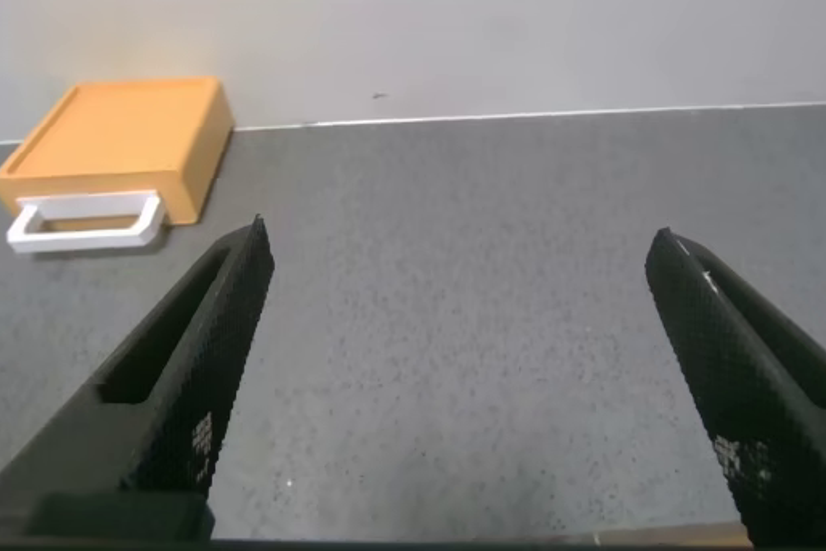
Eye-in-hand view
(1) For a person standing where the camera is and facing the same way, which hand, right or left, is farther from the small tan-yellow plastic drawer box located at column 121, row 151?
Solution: right
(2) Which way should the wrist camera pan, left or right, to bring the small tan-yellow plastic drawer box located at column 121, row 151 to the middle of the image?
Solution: left
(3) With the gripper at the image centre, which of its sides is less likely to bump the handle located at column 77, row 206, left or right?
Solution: right
